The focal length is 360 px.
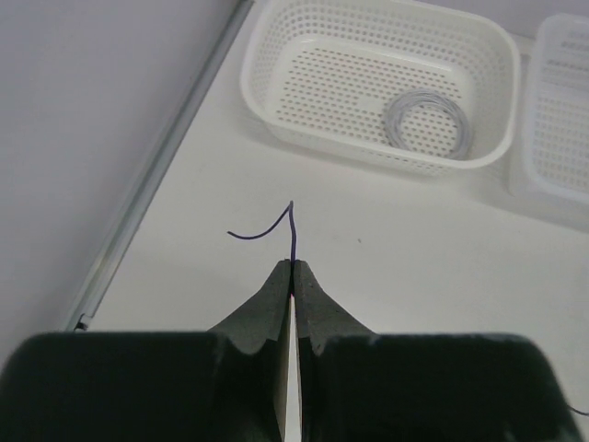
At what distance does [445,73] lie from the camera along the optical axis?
0.56 metres

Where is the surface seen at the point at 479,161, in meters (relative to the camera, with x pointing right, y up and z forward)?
(0.236, 0.084, 0.427)

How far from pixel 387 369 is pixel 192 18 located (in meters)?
0.64

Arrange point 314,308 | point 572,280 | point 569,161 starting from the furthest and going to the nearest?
point 569,161 → point 572,280 → point 314,308

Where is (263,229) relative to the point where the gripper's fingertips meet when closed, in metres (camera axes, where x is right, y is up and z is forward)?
(-0.029, 0.018, 0.356)

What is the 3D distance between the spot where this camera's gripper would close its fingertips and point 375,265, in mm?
359

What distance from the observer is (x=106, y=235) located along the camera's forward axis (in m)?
0.52

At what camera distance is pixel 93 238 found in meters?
0.51

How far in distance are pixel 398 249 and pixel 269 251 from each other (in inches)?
7.02

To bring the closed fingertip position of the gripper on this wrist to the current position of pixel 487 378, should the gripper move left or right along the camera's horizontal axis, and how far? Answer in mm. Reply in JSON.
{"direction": "right", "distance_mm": 19}

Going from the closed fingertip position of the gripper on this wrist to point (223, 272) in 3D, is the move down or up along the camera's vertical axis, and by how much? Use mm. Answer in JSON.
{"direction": "down", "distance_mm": 39}

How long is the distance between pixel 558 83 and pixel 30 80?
697mm

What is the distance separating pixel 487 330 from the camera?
45.7 centimetres

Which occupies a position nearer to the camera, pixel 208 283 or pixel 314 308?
pixel 314 308

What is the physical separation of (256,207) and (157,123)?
0.691ft

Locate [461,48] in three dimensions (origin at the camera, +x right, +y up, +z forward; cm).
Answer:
(26.5, 27.3, 52.6)

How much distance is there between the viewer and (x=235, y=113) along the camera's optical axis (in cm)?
55.7

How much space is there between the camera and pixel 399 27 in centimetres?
52.8

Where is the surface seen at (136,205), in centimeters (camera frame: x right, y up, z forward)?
(-21.9, 3.7, 53.3)

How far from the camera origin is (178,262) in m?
0.50

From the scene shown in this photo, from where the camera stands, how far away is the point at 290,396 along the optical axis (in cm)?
11.1

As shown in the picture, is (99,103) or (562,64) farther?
(562,64)

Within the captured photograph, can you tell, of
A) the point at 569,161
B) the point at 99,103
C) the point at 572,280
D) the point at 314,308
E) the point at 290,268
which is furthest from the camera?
the point at 569,161

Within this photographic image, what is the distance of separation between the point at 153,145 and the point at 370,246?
36.4cm

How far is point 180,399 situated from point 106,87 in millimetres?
492

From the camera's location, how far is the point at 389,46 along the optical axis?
0.56m
